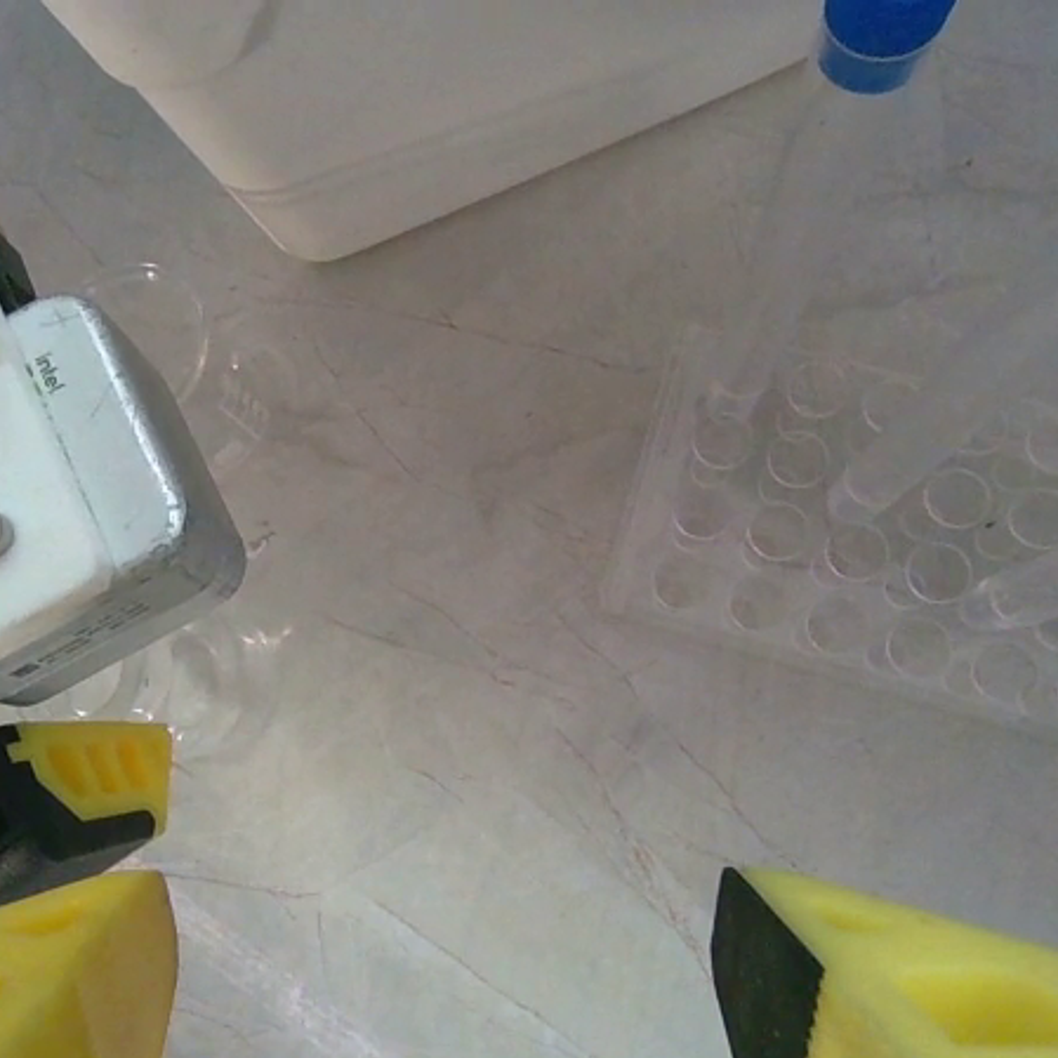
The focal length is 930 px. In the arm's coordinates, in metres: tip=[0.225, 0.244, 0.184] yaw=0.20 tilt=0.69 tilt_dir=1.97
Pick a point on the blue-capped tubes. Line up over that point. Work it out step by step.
Blue-capped tubes: at (795, 258)
Where the gripper would land: (541, 826)
Error right in the image ≈ 0.057 m
Error up in the image ≈ 0.110 m
Image right, in the arm's axes = (cos(yaw), sin(yaw)) = (cos(0.20), sin(0.20)) = (0.980, 0.199)
Image up, in the arm's axes = (-sin(yaw), cos(yaw)) = (-0.199, 0.980)
Move = error right * image right + error up * image up = 0.057 * (0.980, 0.199) + 0.110 * (-0.199, 0.980) = (0.034, 0.119) m
Target = tip + move = (0.225, 0.244) + (0.034, 0.119) = (0.259, 0.363) m
Distance to move = sqrt(0.034^2 + 0.119^2) = 0.124 m
Lined up already (within 0.02 m)? 0.124 >= 0.02, so no
